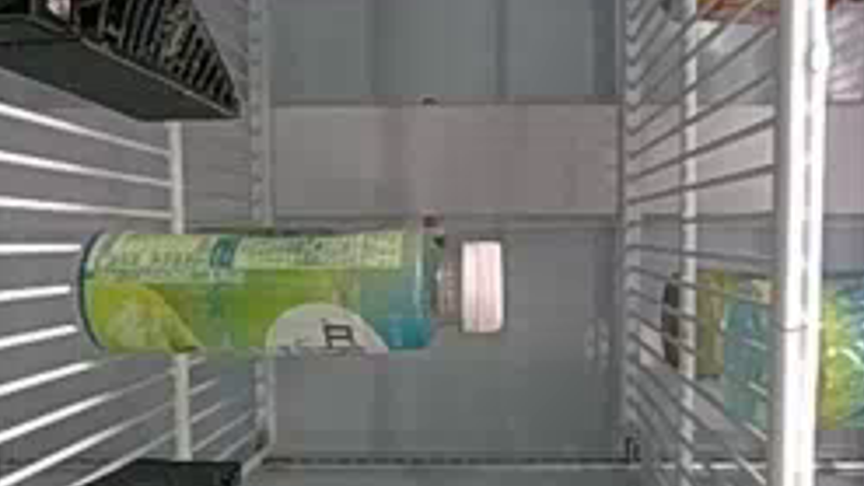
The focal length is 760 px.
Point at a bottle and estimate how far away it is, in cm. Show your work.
Location: (257, 295)
Opposite edges: (82, 293), (501, 293)
Size in pixels = 501 − 82 = 419 px
True size ≈ 17.7 cm
Depth = focal length × true size / size in pixels = 760 × 17.7 / 419 = 32.1 cm
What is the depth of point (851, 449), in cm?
59.2
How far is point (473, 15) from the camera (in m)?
0.59
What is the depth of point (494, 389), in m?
0.60
